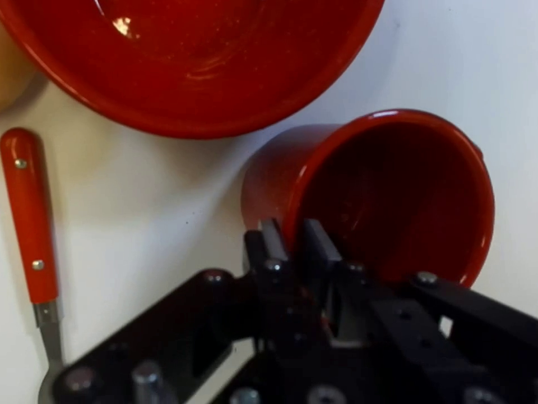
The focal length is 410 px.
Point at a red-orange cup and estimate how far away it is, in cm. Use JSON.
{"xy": [383, 175], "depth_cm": 21.5}
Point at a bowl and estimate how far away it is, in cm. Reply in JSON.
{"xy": [196, 69], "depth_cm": 21.3}
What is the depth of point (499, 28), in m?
0.25
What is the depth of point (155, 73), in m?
0.20
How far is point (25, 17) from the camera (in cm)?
14.9
